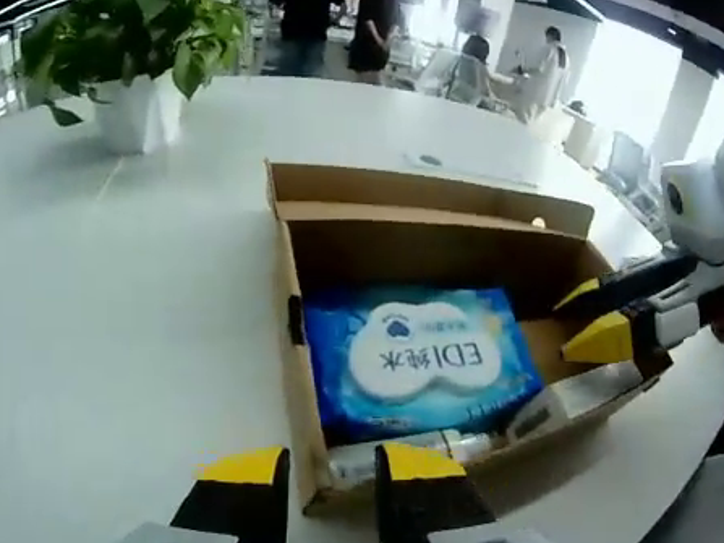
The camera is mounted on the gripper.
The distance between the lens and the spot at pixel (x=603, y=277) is 236 mm.
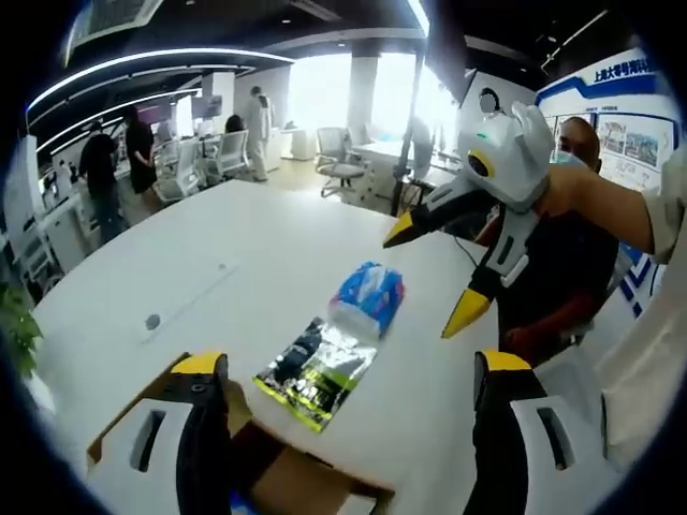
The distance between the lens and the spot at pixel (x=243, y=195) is 823 mm.
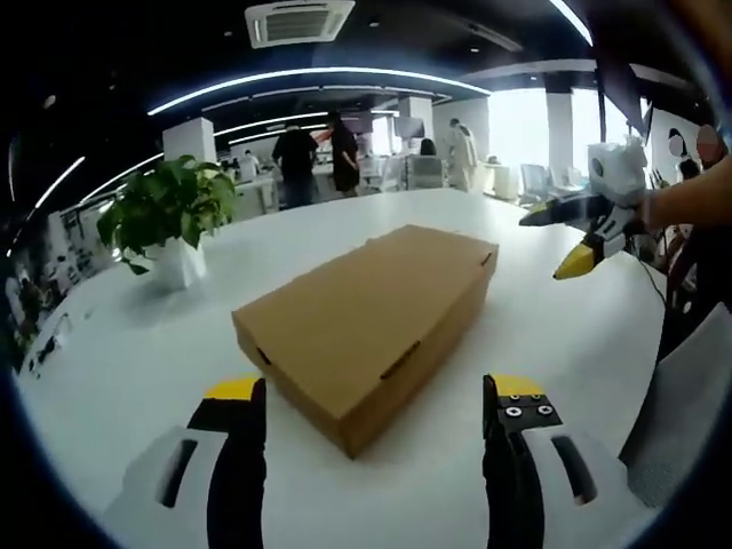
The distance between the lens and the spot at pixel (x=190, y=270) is 439 mm.
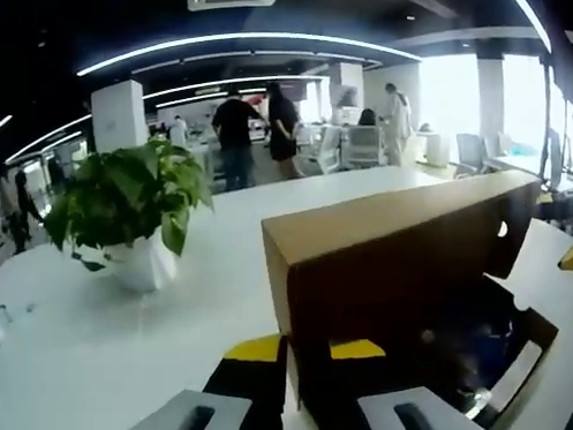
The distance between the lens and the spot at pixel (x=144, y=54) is 3271 mm.
